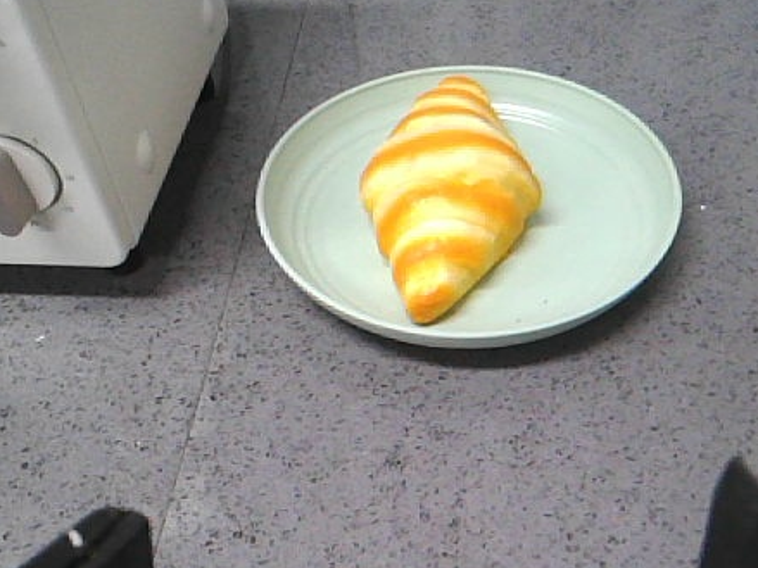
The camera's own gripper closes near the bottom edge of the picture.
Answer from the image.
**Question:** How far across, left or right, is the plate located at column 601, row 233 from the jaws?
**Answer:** Right by 8.8 centimeters

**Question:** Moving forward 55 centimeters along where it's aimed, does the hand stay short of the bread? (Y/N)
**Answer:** N

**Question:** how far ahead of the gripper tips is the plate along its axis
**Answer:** 29.6 centimeters

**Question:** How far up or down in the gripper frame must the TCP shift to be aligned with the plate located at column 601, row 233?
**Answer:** Down by 2.8 centimeters

